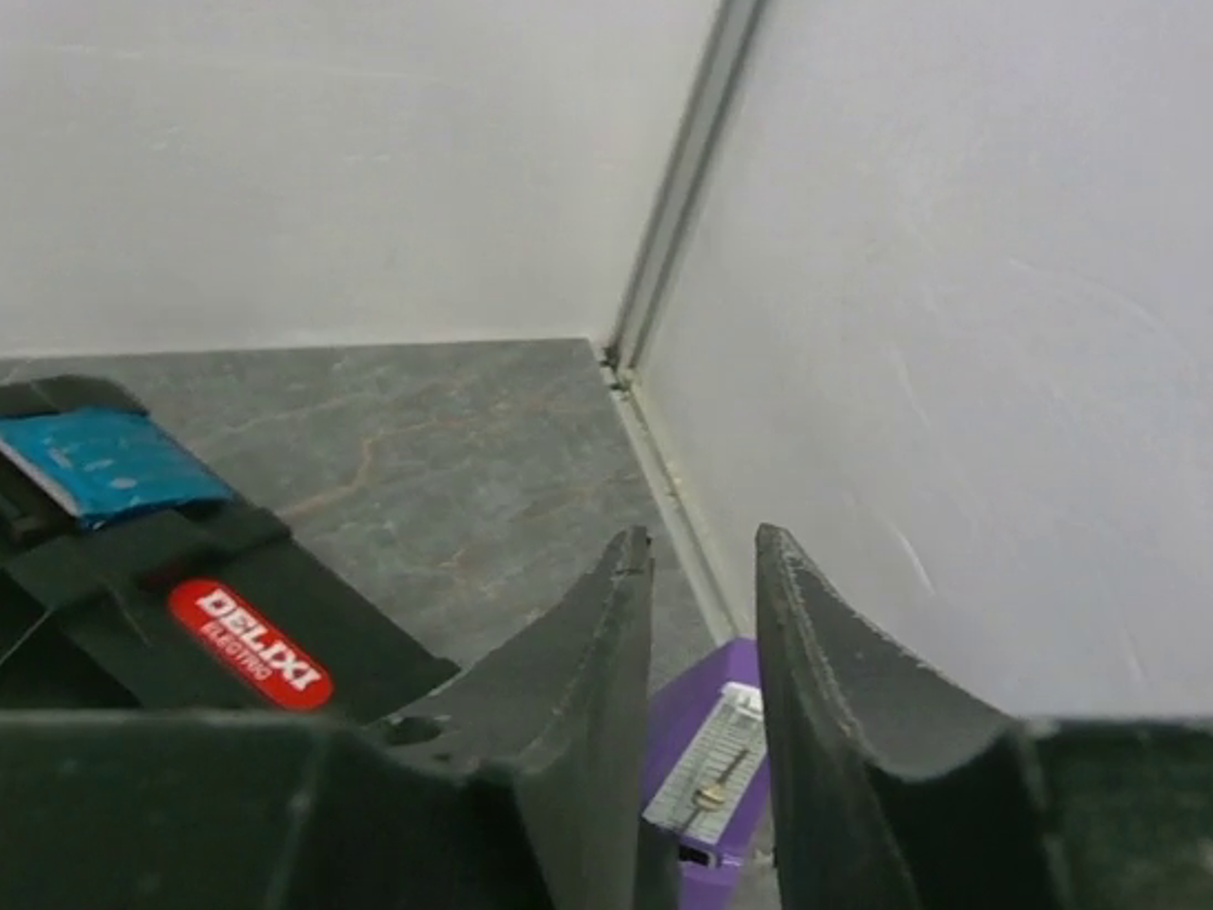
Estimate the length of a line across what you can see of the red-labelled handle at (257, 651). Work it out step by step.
True size ≈ 7.9 cm
Edge pixels: (177, 584), (322, 705)
Size in pixels = √((322 - 177)² + (705 - 584)²) = 189 px
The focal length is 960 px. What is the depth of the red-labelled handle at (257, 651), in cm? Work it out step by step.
Depth = focal length · true size / size in pixels = 960 · 7.9 / 189 = 40.1 cm
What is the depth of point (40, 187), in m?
0.589
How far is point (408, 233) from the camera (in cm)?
71.8
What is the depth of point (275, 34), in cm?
57.6
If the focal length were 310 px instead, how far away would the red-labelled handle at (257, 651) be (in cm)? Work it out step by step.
Depth = focal length · true size / size in pixels = 310 · 7.9 / 189 = 13.0 cm
